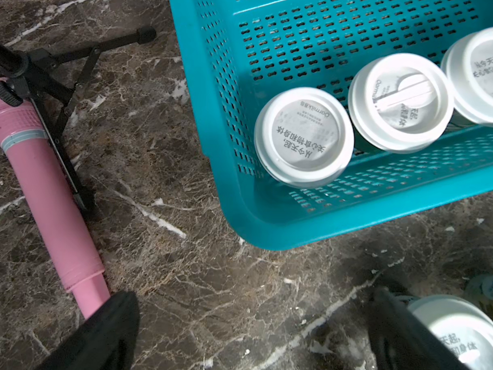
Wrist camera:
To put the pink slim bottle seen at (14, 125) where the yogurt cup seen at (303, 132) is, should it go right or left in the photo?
right
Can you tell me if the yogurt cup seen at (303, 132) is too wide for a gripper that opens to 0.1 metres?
no
